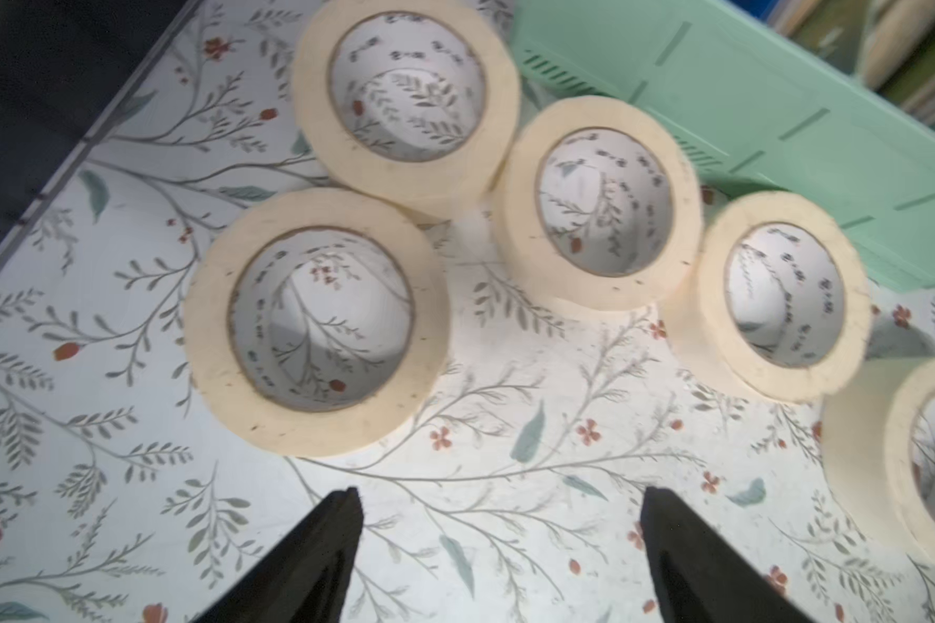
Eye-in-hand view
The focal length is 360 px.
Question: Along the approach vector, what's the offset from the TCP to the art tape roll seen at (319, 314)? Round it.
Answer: 4 inches.

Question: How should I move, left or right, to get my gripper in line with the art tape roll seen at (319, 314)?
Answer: Left.

